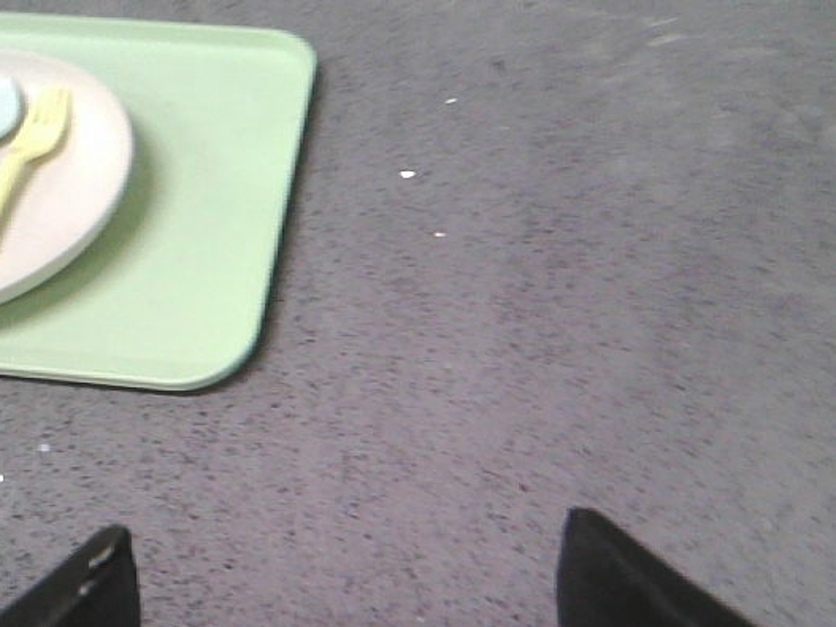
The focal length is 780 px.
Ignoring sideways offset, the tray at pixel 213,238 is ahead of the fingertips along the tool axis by 29.5 centimetres.
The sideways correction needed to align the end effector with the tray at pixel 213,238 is 7.1 centimetres left.
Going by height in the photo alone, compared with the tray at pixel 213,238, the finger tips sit lower.
